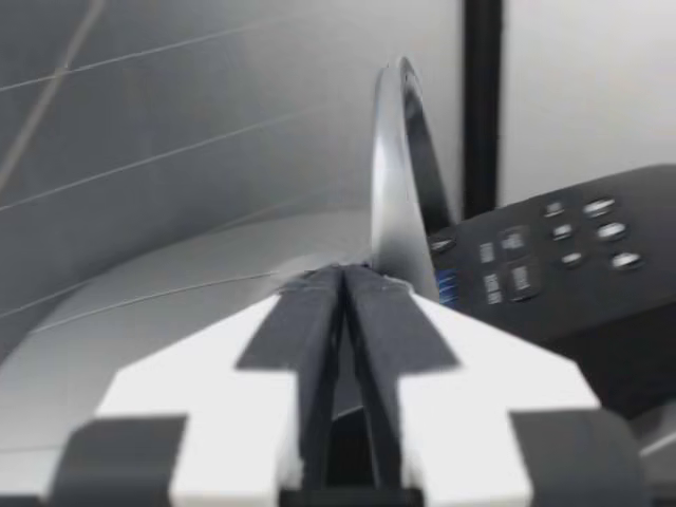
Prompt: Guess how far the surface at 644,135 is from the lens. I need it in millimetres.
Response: The surface at 644,135 sits about 509 millimetres away.

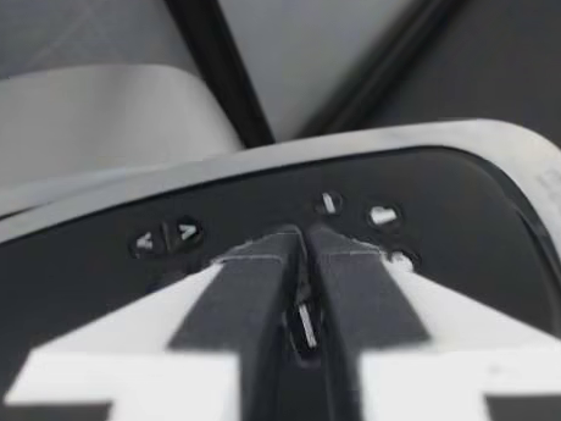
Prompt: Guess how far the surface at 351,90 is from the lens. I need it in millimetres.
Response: The surface at 351,90 sits about 582 millimetres away.

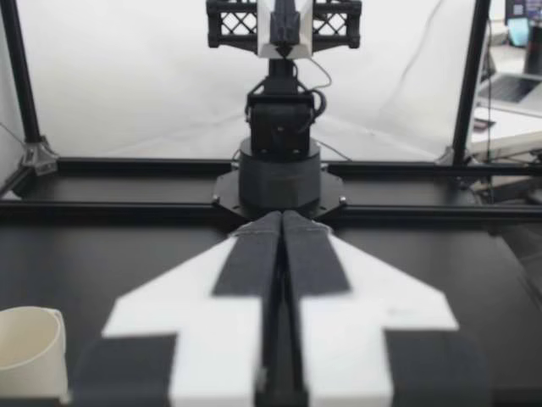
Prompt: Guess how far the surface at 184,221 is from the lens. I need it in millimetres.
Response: The surface at 184,221 sits about 738 millimetres away.

